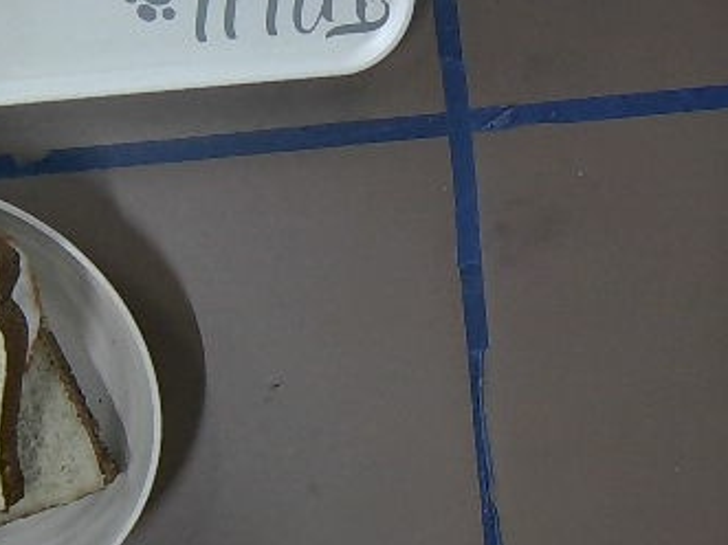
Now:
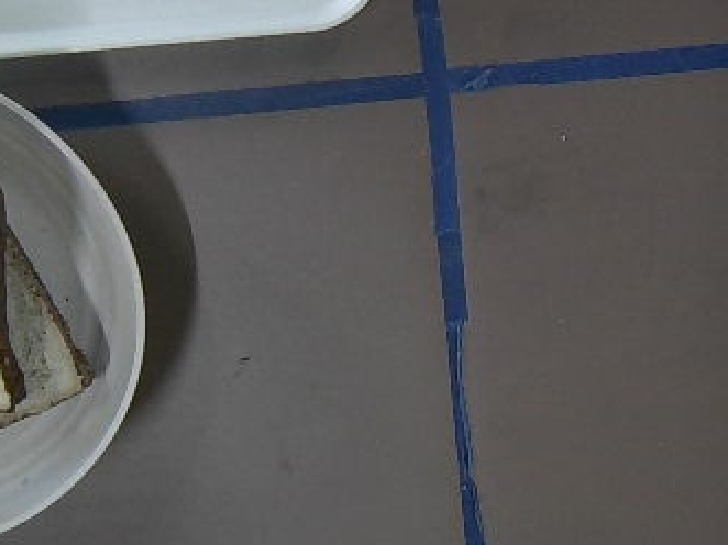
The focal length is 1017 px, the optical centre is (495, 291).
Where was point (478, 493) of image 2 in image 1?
[498, 516]
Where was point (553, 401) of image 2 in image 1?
[571, 426]
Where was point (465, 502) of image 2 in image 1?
[486, 524]
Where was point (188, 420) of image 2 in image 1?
[220, 445]
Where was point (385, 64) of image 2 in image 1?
[411, 105]
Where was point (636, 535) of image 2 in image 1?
out of view
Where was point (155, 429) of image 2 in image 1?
[188, 453]
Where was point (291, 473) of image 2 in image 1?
[318, 496]
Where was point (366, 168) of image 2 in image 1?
[392, 203]
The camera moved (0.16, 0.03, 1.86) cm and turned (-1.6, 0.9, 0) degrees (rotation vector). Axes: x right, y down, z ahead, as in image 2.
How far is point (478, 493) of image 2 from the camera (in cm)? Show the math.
Match in image 1: (498, 516)
Lens distortion: small
Without the rotation = (498, 516) rotated by (1.6, -0.9, 0) degrees = (482, 486)
Shift in y = 486 - 493 = -7 px, too small to triangulate
Depth: about 46.5 cm
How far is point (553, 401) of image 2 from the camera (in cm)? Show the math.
Match in image 1: (571, 426)
Lens distortion: small
Without the rotation = (571, 426) rotated by (1.6, -0.9, 0) degrees = (555, 397)
Shift in y = 397 - 401 = -4 px, too small to triangulate
Depth: about 45.5 cm
